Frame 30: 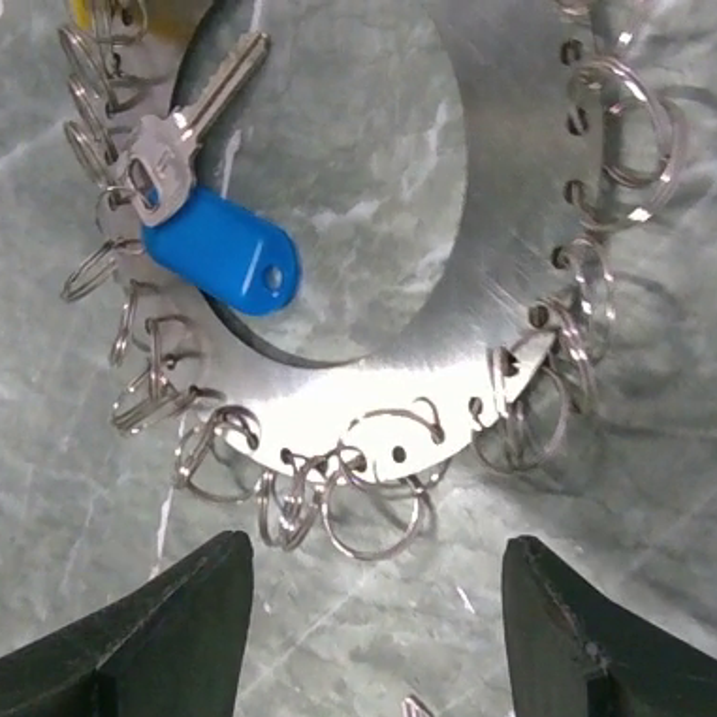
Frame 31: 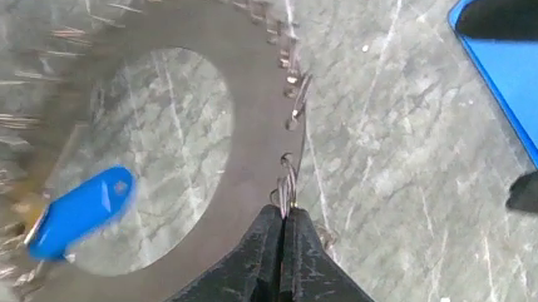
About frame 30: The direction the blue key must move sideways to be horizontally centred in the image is right.
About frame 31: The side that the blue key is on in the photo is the left.
